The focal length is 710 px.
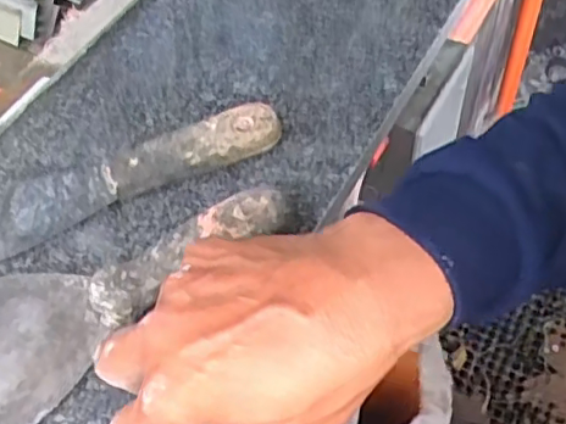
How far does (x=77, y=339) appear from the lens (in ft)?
1.153

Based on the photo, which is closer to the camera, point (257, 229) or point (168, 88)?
point (257, 229)

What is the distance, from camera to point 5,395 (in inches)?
13.36

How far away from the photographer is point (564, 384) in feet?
4.865

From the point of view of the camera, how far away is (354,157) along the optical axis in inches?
16.67

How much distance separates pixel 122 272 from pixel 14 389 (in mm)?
74

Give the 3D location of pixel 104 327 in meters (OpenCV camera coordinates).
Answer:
(-0.088, 0.057, 0.352)

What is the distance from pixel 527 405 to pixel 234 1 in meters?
1.230

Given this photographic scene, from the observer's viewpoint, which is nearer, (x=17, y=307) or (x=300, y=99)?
(x=17, y=307)

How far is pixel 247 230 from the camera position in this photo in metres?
0.361

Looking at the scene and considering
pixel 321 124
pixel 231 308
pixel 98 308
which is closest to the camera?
pixel 231 308

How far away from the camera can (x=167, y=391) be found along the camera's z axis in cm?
25.6

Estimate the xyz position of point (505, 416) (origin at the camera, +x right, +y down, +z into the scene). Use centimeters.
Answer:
(45.5, 41.7, 146.0)

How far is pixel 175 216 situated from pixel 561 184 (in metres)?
0.209

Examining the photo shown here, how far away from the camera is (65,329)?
355mm

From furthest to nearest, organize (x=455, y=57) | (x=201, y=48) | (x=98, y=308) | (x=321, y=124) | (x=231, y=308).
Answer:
(x=455, y=57), (x=201, y=48), (x=321, y=124), (x=98, y=308), (x=231, y=308)

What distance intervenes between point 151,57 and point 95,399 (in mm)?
240

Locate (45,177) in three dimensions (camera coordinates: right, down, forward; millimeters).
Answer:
(-136, -20, 411)

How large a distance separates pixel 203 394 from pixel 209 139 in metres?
0.192

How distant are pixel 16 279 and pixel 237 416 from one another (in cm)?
17.1

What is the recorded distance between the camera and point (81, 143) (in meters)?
0.438

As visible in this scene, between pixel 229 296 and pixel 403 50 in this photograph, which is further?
pixel 403 50

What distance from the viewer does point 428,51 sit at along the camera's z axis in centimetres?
47.7
